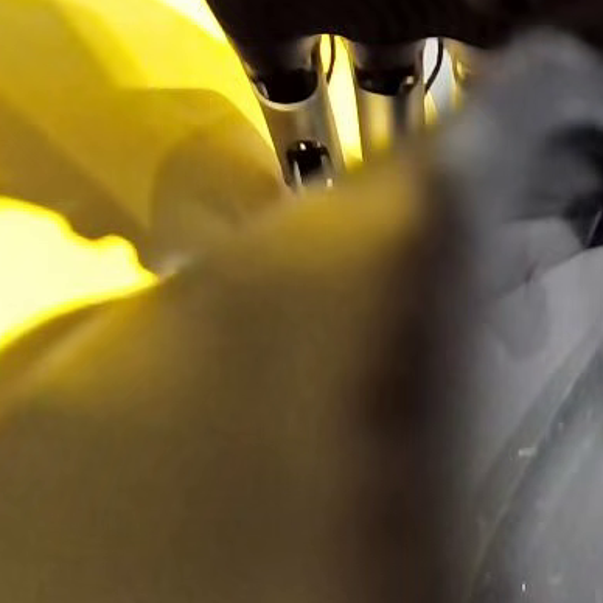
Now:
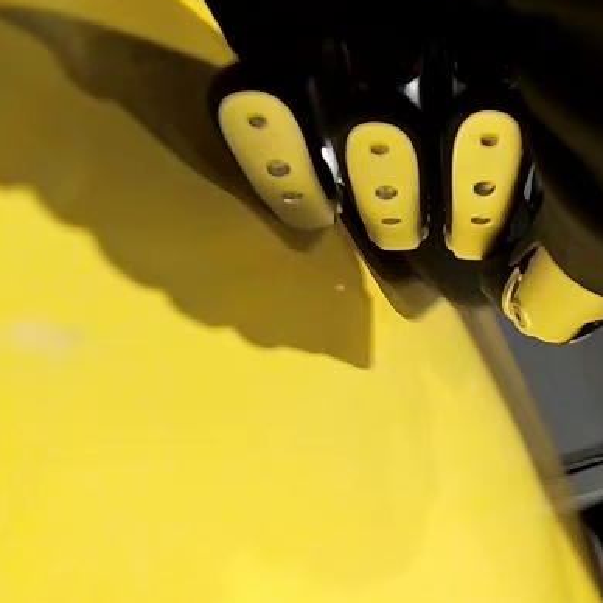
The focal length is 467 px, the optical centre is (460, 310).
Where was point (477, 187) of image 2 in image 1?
moved
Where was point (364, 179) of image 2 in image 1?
moved
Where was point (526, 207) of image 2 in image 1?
moved
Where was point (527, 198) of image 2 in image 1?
moved
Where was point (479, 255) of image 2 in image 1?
moved
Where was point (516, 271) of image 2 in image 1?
on the gripper
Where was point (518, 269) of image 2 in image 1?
on the gripper
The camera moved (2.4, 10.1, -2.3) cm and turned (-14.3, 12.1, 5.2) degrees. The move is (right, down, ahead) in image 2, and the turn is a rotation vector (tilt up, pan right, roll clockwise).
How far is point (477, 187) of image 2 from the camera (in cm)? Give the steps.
In image 1: it moved, so can't triangulate
Depth ~ 9.0 cm
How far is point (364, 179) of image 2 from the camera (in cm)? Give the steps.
In image 1: it moved, so can't triangulate
Depth ~ 9.1 cm
